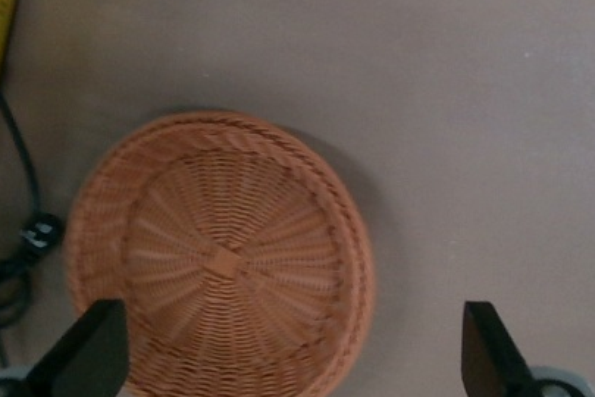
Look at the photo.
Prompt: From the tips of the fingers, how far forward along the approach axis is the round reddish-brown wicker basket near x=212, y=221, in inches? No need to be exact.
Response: 15 in

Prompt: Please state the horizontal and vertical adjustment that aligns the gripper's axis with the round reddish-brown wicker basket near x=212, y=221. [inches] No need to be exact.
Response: Left 4 in / down 4 in

